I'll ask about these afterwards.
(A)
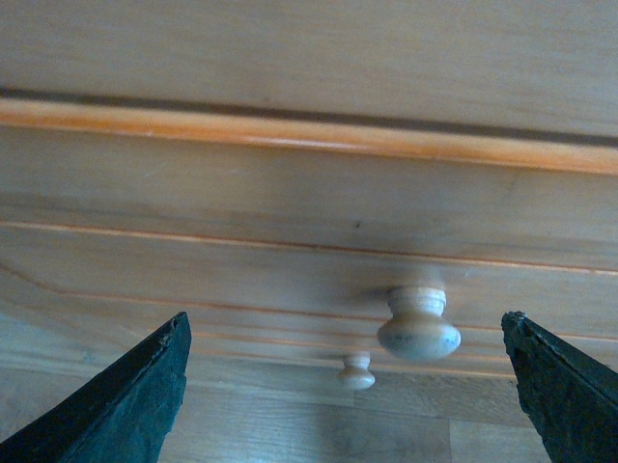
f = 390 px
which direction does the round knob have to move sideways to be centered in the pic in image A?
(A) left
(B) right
(A)
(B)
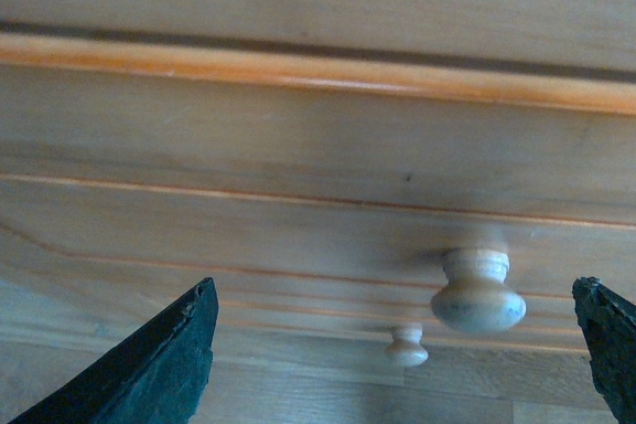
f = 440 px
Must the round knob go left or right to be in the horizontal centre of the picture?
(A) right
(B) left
(B)
